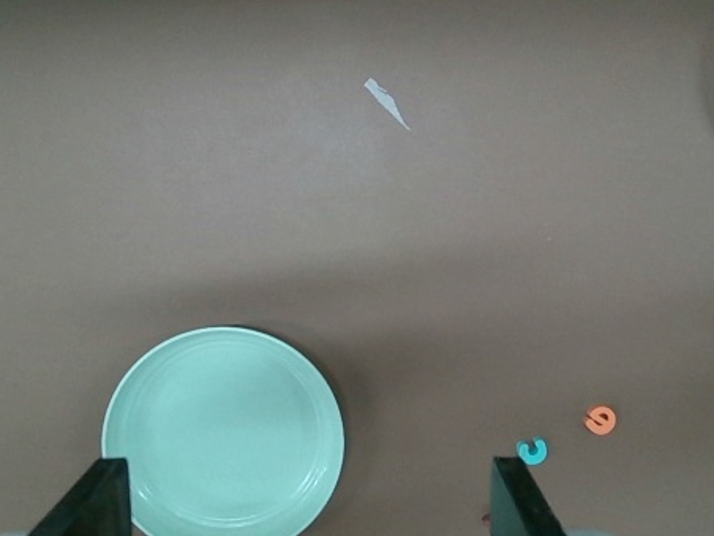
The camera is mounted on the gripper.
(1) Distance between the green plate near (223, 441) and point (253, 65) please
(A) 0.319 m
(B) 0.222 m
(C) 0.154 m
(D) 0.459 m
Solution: A
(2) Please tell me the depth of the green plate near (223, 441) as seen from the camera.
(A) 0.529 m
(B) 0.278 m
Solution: A
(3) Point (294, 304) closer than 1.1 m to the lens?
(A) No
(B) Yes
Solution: B
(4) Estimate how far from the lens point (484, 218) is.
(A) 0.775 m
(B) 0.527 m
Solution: B
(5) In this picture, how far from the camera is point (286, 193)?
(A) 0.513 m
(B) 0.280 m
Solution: A
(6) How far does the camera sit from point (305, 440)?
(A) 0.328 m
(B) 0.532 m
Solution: B
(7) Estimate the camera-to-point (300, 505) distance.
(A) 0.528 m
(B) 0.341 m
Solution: A
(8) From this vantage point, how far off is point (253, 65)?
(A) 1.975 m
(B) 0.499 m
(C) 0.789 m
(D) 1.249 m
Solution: B
